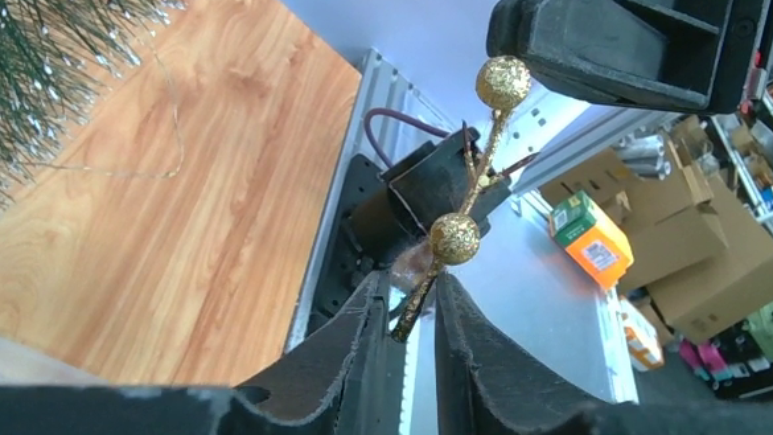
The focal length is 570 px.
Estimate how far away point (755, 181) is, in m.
4.169
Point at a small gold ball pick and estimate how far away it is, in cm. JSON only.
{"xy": [504, 83], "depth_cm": 13.2}
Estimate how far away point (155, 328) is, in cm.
35.8
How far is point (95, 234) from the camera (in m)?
0.358
